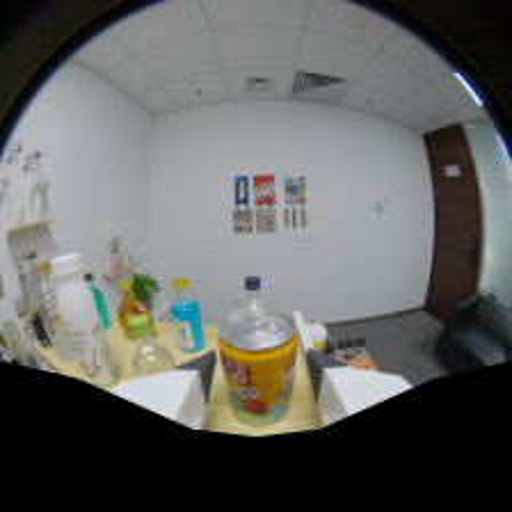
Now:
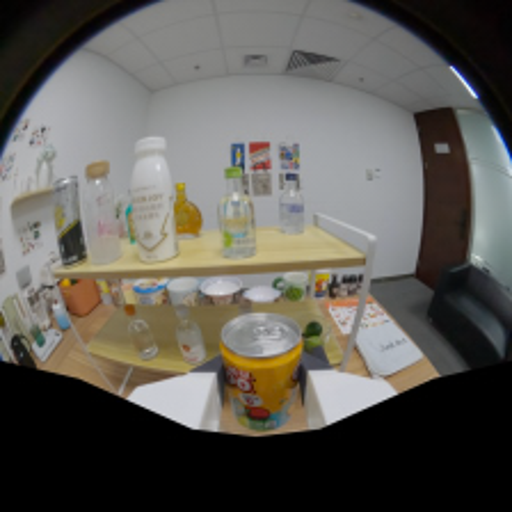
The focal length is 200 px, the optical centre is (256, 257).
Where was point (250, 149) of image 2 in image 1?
[254, 183]
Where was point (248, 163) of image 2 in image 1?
[252, 197]
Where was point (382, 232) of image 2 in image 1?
[392, 266]
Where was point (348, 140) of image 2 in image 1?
[357, 170]
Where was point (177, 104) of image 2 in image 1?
[180, 131]
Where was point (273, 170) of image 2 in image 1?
[277, 205]
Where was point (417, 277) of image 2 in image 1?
[426, 309]
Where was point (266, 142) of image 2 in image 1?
[271, 176]
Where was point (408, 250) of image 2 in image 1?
[417, 283]
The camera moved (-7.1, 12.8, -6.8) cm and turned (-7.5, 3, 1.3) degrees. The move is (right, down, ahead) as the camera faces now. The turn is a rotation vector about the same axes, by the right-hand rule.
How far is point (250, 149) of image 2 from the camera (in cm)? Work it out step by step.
In image 1: (254, 183)
Lens distortion: too large to triangulate
Estimated depth ≈ 177.3 cm
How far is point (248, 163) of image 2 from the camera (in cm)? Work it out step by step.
In image 1: (252, 197)
Lens distortion: too large to triangulate
Estimated depth ≈ 182.0 cm
